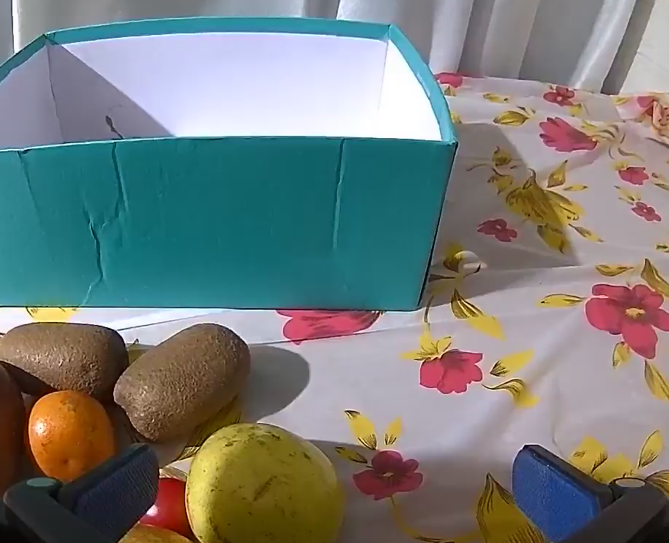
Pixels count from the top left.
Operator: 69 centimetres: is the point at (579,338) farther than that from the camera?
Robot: no
